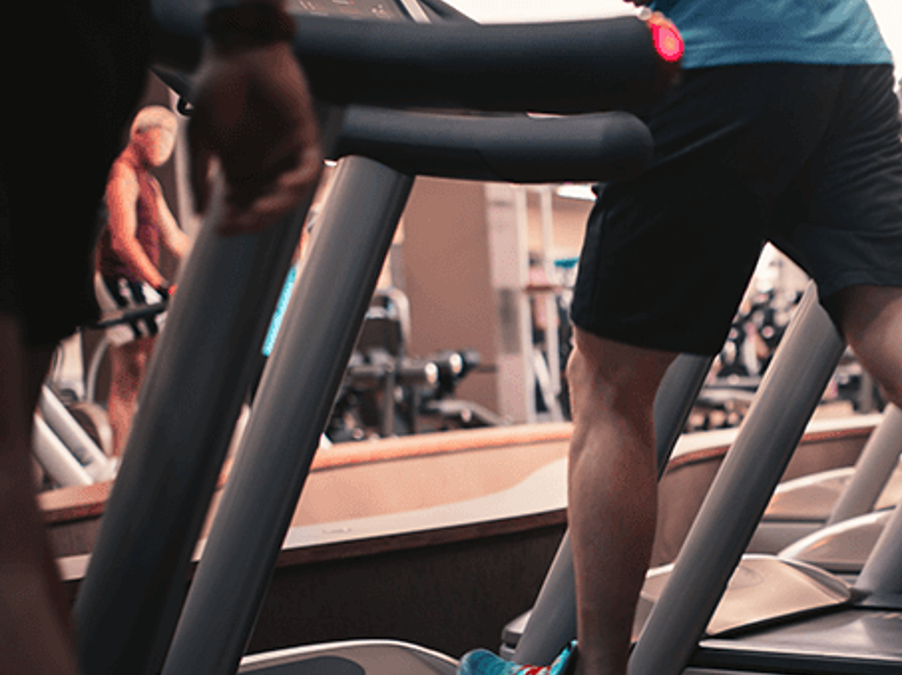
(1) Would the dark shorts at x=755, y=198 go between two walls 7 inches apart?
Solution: nope
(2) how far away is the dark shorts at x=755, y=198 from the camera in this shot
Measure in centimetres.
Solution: Close to 247.4 centimetres.
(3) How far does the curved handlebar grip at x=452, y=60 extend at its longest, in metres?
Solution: It comes to about 0.442 metres.
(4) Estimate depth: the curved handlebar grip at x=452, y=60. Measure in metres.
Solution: I'd estimate 1.831 metres.
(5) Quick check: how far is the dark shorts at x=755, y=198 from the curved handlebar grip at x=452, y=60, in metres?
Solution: The distance is about 0.701 metres.
